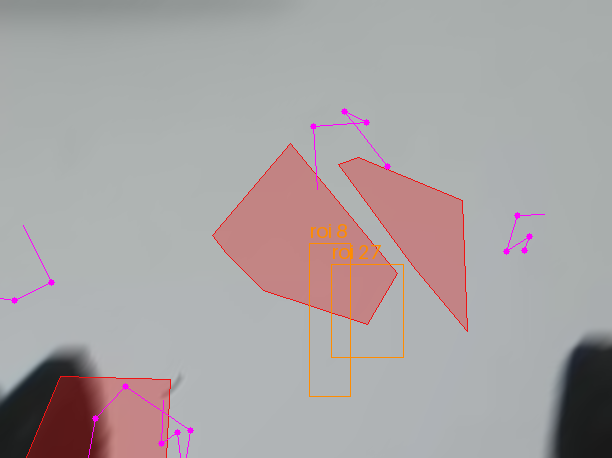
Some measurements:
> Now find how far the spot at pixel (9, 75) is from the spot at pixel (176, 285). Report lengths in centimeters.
That's roughly 13.5 cm.
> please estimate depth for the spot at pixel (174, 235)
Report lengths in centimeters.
Roughly 41.6 cm from the viewpoint.
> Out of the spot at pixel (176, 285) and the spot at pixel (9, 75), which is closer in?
The spot at pixel (176, 285), by the look of it.
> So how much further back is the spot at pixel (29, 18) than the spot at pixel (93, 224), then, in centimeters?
Around 7.0 cm, I think.
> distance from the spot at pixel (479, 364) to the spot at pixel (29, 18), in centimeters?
Straight line: 25.8 cm.
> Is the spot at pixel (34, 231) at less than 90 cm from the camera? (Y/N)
Y
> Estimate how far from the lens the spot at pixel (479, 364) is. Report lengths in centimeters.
38.2 cm.
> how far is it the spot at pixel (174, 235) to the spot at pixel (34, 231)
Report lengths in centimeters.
Best guess: 5.3 cm.
